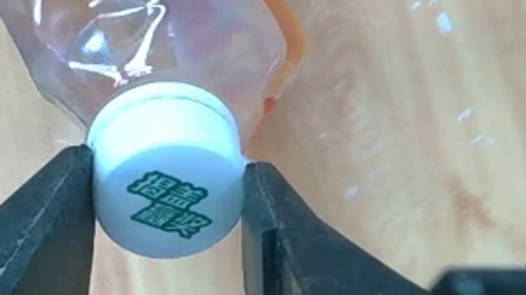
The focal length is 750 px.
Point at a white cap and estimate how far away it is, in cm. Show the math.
Position in the image: (160, 134)
Endpoints: (159, 82), (177, 256)
Size in the image = sqrt((177 - 159)^2 + (256 - 82)^2) = 175 px
Real size: about 3.3 cm
Depth = focal length * real size / size in the image = 750 * 3.3 / 175 = 14.1 cm
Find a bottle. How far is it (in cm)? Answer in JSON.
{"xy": [151, 21], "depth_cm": 15.4}
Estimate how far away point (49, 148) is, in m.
0.308
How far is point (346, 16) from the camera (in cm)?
30.8
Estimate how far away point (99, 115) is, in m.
0.142
